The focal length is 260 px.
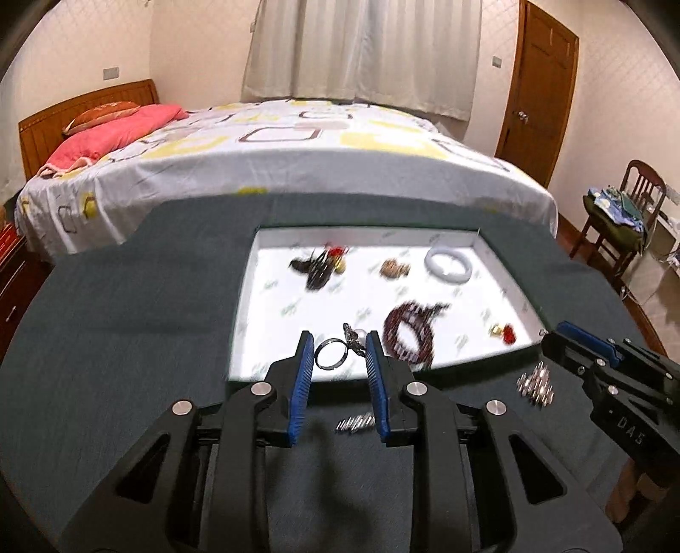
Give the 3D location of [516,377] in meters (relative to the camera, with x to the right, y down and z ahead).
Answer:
(0.183, 0.107, 0.213)

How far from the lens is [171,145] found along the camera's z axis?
604mm

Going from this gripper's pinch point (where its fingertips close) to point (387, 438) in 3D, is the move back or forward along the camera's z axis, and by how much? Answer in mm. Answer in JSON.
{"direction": "back", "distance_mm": 69}

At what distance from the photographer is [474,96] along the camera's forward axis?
4.892 feet

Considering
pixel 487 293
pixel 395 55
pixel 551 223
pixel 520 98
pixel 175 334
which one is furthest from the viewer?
pixel 520 98

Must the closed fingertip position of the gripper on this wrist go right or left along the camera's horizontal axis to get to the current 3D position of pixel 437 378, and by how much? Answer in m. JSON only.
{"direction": "right", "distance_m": 0.083}

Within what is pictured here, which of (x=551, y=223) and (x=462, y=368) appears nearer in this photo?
(x=462, y=368)

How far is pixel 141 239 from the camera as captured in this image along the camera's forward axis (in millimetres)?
351

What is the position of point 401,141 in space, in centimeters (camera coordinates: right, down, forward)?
(16.1, -35.1, 61.9)

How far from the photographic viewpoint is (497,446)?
0.149 feet

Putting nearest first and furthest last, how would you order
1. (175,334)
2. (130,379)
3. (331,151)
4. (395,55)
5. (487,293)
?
(130,379) < (175,334) < (487,293) < (331,151) < (395,55)

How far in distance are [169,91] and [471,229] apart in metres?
2.286

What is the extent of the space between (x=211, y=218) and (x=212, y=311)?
23.7 cm

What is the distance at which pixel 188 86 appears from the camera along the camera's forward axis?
1361 mm

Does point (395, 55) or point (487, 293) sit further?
point (395, 55)

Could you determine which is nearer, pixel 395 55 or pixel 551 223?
pixel 551 223

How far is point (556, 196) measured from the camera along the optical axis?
6.297 feet

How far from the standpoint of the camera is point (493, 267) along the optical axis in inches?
12.98

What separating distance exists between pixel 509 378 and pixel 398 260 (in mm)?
202

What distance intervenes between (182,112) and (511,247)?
171.5 cm

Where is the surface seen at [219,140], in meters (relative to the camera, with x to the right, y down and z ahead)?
(-0.332, -0.368, 0.598)

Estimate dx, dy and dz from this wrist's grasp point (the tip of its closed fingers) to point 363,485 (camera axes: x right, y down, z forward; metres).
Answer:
(0.017, 0.118, 0.013)

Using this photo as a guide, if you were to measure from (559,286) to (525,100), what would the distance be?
217.2cm

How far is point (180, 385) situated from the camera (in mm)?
186

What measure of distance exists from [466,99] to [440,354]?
204.5 cm

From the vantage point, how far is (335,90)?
1458 millimetres

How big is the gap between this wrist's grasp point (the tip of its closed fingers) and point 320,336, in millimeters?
117
